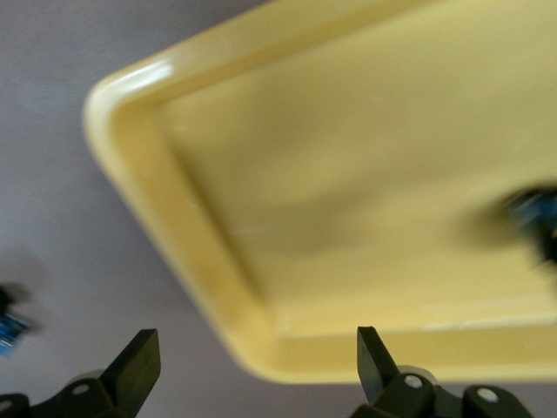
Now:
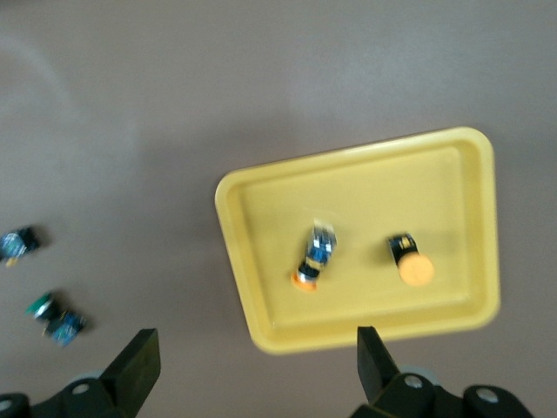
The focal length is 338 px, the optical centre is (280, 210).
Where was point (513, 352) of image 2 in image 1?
out of view
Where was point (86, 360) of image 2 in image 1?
[55, 361]
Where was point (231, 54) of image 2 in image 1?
out of view
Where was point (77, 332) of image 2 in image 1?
[14, 342]
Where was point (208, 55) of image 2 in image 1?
out of view
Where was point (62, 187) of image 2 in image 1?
out of view
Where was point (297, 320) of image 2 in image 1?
[322, 328]
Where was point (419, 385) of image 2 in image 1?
on the gripper
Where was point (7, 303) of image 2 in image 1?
out of view
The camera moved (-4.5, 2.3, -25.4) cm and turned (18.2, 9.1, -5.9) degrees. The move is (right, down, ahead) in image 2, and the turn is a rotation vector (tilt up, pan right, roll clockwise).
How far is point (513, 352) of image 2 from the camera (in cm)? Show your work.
In image 1: out of view, so can't triangulate
Depth by eye ~ 47.5 cm
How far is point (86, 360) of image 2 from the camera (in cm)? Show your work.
In image 1: (55, 361)
Lens distortion: small
With the camera's turn undone = (55, 361) rotated by (-18.2, -9.1, 5.9) degrees = (-133, 518)
Shift in x = -133 - 86 = -219 px
Pixels from centre = -133 - 280 = -413 px
Depth = (focal length * move right - pixels from centre * move ahead) / shift = (338 * (-4.5) - (-413) * (-25.4)) / (-219) = (-1521 - 10490.2) / (-219) = -12011.2 / (-219) = 54.8 cm
